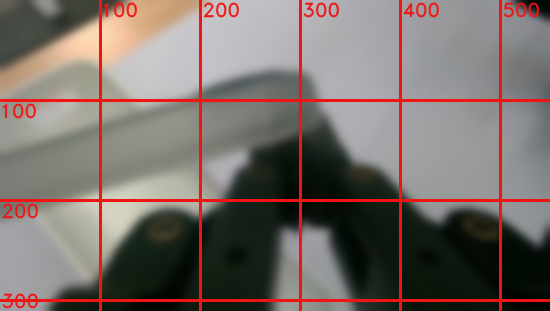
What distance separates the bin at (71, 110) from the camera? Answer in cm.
24.9 cm
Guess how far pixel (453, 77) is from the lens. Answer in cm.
38.4 cm
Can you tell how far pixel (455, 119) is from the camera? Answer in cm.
35.4 cm
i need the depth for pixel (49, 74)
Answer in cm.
21.6 cm
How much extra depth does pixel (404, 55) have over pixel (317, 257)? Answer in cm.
12.1 cm
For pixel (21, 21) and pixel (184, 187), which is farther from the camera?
pixel (21, 21)
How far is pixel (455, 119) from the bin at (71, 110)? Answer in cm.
42.3 cm
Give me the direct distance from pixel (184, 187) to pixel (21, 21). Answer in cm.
147.7 cm
